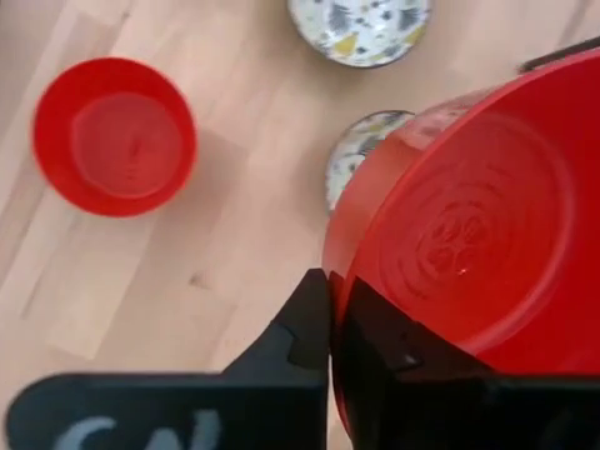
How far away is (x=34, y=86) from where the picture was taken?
1.065ft

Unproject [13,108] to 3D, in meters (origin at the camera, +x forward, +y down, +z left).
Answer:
(0.323, -0.096, 0.236)

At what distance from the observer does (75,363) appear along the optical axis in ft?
1.151

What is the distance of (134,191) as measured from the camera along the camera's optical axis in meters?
0.347

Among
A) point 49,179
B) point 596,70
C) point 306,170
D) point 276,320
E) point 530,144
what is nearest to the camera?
point 276,320

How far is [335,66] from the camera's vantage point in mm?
385

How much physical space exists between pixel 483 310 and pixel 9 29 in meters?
0.394

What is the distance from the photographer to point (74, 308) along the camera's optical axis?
1.138ft

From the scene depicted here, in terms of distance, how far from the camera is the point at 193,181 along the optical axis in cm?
36.2

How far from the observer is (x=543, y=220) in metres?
0.152

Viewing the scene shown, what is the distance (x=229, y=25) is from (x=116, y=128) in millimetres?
134

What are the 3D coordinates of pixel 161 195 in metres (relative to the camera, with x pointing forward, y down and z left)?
(0.330, -0.024, 0.113)

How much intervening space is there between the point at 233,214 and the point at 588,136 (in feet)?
0.936

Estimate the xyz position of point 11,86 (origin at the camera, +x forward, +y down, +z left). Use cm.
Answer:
(32.1, -11.3, 23.6)

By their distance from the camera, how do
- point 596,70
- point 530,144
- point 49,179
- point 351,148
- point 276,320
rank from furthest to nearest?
1. point 351,148
2. point 49,179
3. point 530,144
4. point 596,70
5. point 276,320

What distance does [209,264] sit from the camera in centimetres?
37.1

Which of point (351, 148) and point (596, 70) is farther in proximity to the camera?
point (351, 148)

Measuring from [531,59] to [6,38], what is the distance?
493 millimetres

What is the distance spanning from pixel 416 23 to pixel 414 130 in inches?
11.47

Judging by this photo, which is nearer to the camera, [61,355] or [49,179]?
[49,179]

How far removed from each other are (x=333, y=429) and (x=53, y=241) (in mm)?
320

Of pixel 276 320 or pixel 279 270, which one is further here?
pixel 279 270

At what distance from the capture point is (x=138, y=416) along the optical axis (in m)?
0.035
